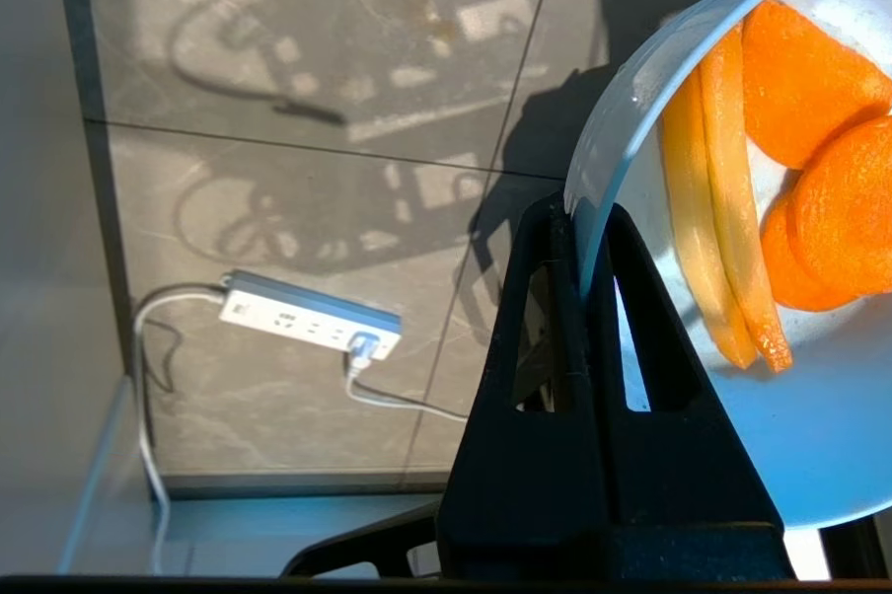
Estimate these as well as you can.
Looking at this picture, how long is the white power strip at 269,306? 212mm
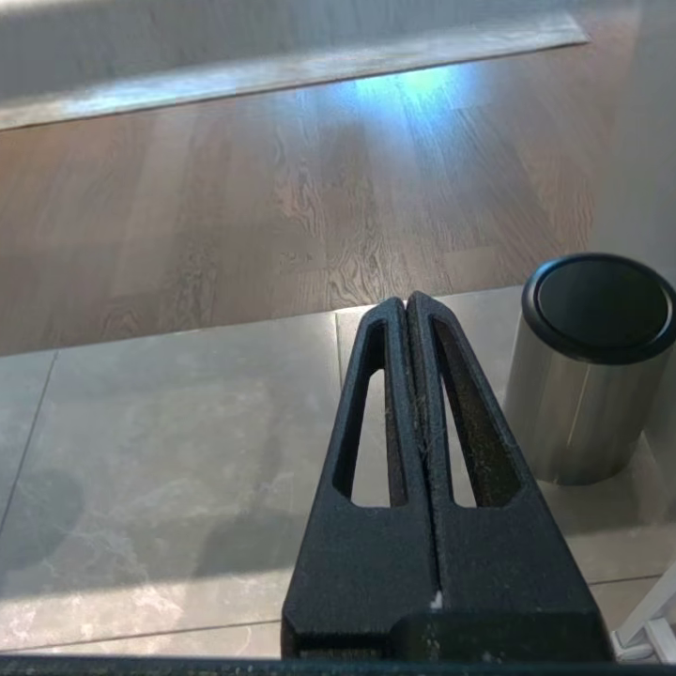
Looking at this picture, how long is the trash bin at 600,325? 357mm
